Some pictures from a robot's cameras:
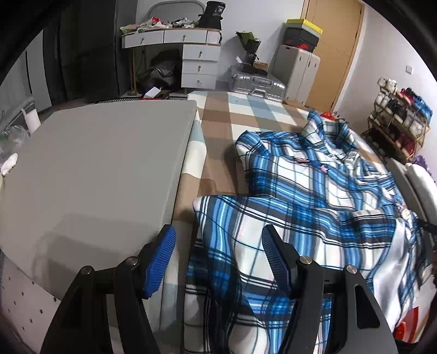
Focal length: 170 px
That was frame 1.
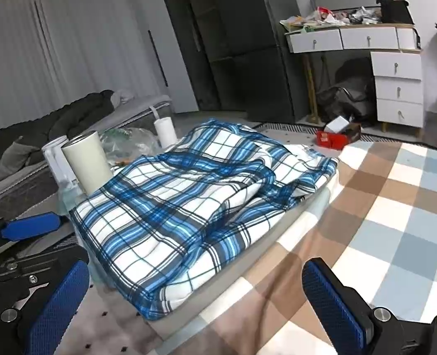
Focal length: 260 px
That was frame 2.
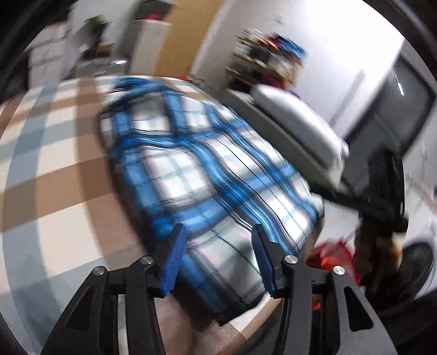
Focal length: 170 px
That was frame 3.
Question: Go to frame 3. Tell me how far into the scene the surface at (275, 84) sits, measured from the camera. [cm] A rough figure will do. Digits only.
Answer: 109

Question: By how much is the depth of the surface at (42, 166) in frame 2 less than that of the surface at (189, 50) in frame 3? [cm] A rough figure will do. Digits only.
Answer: 50

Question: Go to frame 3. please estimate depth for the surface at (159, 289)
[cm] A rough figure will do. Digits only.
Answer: 6

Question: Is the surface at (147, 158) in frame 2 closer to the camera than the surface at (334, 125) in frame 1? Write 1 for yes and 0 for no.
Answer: 0

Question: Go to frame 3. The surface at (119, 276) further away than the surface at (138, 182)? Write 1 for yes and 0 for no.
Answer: 0

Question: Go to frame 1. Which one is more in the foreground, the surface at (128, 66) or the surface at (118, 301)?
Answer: surface at (118, 301)

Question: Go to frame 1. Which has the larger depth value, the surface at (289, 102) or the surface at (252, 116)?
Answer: surface at (289, 102)

